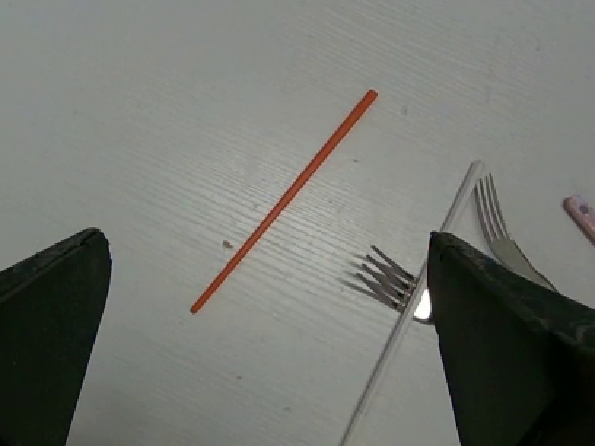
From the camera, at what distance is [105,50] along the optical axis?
1.202 feet

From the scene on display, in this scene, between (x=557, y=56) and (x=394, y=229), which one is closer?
(x=394, y=229)

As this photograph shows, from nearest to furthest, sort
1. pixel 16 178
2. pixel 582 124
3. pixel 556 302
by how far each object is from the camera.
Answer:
pixel 556 302 < pixel 16 178 < pixel 582 124

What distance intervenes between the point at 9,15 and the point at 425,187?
0.977ft

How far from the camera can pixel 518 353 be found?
0.093 m

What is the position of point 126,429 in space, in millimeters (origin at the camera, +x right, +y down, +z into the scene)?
(-98, 117, 333)

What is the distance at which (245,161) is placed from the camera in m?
0.370

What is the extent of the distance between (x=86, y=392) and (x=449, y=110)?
29.6cm

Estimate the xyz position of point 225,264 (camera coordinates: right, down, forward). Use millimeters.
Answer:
(-45, 25, 357)

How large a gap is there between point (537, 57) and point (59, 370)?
40.6cm

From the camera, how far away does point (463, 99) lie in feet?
1.322

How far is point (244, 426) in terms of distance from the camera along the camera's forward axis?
34.4 cm

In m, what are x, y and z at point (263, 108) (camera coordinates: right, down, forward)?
(-0.023, -0.077, 0.378)

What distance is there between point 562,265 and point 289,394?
204mm

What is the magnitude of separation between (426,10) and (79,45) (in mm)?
245

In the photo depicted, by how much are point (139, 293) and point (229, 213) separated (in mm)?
73

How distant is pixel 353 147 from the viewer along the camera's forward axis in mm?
384

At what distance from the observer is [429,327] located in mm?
373

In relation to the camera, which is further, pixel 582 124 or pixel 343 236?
pixel 582 124

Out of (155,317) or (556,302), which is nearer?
(556,302)

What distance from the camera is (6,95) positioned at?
0.351 m

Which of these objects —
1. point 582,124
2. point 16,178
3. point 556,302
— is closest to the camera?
point 556,302

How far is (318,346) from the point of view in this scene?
0.359 meters
